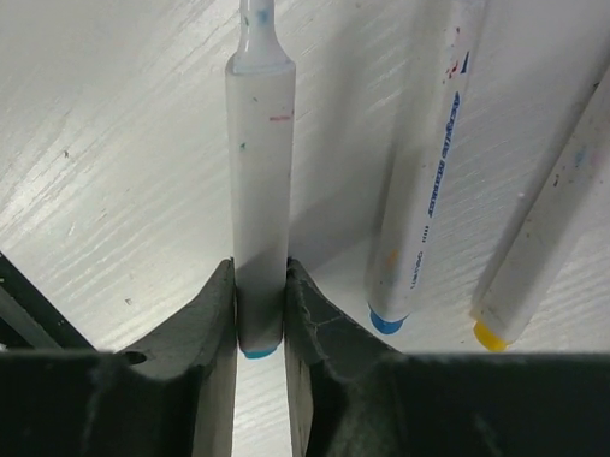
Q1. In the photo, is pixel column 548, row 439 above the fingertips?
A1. no

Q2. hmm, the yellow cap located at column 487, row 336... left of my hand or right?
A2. right

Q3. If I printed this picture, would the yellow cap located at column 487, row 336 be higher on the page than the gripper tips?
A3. no

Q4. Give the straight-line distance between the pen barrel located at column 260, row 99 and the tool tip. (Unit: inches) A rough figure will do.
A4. 3

